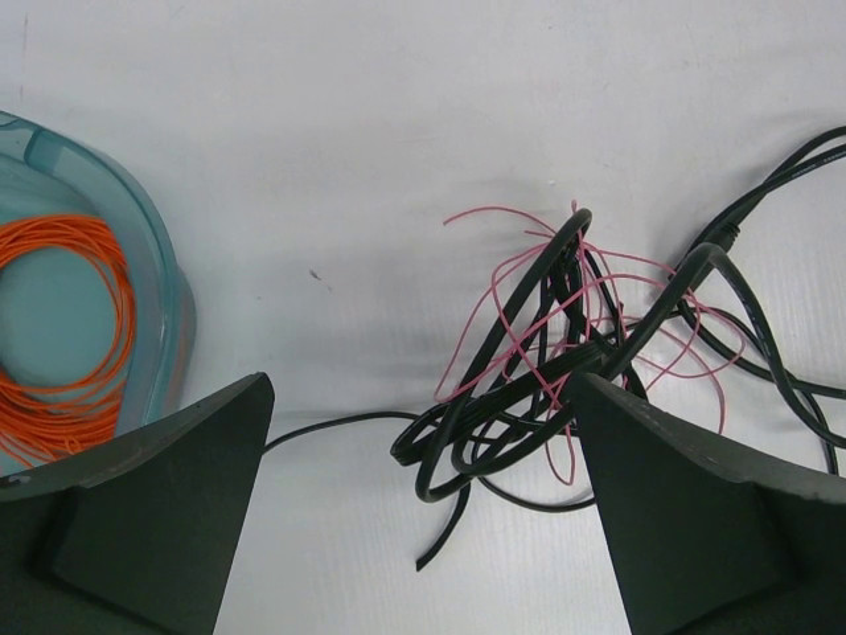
the orange coil depth along approach from the fingertips ... 2.1 inches
gripper lateral delta to the orange coil ... 8.0 inches left
